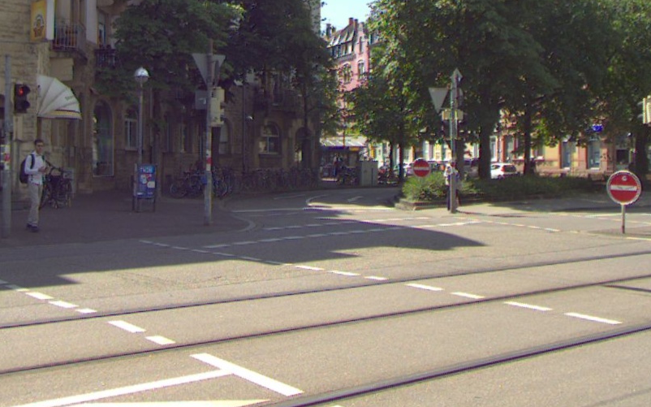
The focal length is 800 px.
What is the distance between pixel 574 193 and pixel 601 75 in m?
8.26

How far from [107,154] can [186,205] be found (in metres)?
12.8

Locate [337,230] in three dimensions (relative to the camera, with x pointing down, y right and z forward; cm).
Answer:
(50, 17, 1644)

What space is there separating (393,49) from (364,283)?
78.0ft

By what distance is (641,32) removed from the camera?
37.8m

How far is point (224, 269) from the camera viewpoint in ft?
34.5

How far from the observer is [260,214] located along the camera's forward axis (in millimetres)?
20150

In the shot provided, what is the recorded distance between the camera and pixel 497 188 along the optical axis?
103 ft

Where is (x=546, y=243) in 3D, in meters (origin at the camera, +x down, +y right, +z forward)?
(0.62, 3.68, 14.62)

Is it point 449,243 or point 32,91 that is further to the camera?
point 32,91

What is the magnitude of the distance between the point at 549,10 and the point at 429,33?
16.3 feet

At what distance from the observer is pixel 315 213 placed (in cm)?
2126

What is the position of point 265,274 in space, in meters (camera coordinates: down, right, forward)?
(0.84, -0.77, 9.87)

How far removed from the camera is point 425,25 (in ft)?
104

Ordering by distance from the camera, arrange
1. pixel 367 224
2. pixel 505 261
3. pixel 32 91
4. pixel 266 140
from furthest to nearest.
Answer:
pixel 266 140 > pixel 32 91 > pixel 367 224 > pixel 505 261

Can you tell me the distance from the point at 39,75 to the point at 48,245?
8.84 meters

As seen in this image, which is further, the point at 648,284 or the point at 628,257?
the point at 628,257

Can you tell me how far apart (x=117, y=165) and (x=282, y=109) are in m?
17.8

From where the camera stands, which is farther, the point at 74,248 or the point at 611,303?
the point at 74,248

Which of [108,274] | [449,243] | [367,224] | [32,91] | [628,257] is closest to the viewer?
[108,274]

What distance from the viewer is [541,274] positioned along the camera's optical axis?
10719mm

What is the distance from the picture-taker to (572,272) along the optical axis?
36.6ft

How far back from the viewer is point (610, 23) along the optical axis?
1355 inches
